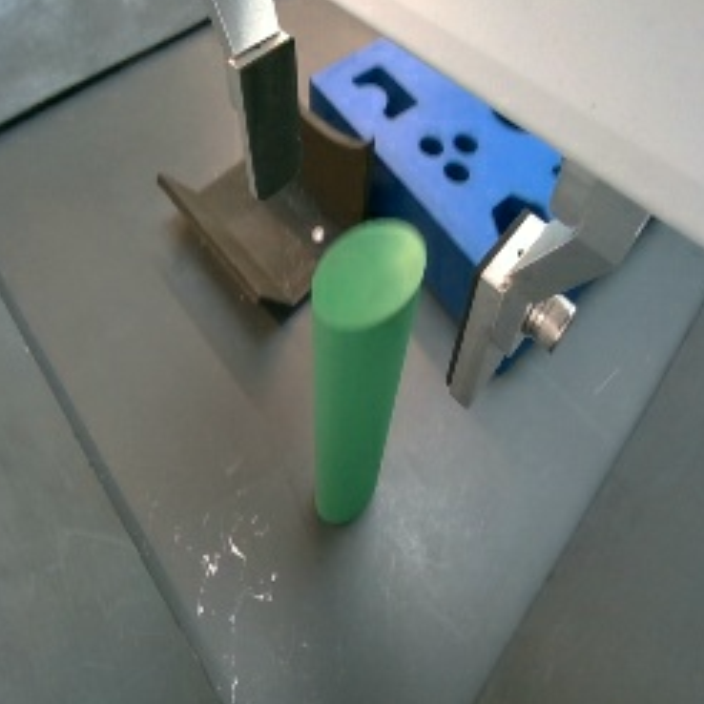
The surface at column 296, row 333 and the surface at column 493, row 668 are 19.5 cm apart.
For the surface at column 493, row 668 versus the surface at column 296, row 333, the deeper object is the surface at column 296, row 333.
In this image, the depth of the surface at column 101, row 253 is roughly 33.7 cm.
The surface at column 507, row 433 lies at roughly 29.4 cm from the camera.
